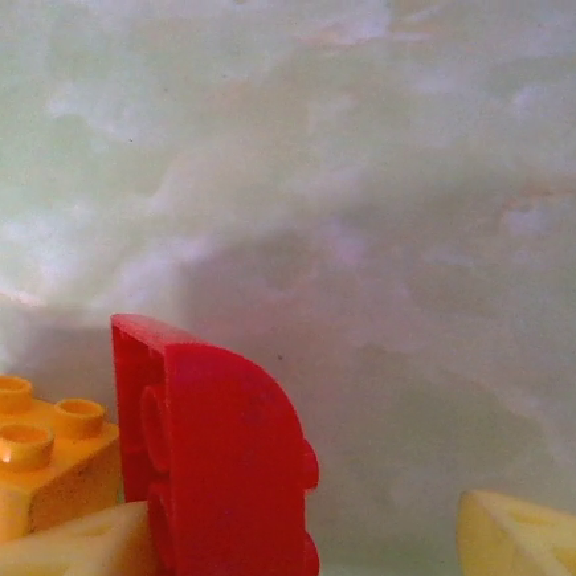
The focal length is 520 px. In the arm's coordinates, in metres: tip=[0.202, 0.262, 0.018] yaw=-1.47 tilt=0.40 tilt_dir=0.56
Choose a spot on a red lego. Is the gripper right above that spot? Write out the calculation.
Red lego: pixel (219, 456)
Where the gripper would land: (310, 520)
Gap right in the image ≈ -0.005 m
Gap up in the image ≈ 0.023 m
Image right, in the arm's axes = (cos(yaw), sin(yaw)) = (cos(-1.47), sin(-1.47)) = (0.101, -0.995)
Image up, in the arm's axes = (-sin(yaw), cos(yaw)) = (0.995, 0.101)
Move = gap right * image right + gap up * image up = -0.005 * (0.101, -0.995) + 0.023 * (0.995, 0.101) = (0.022, 0.007) m
Target = tip + move = (0.202, 0.262) + (0.022, 0.007) = (0.224, 0.269) m
Length of the move = sqrt(0.022^2 + 0.007^2) = 0.023 m
Lined up (within 0.02 m)? 0.023 >= 0.02, so no
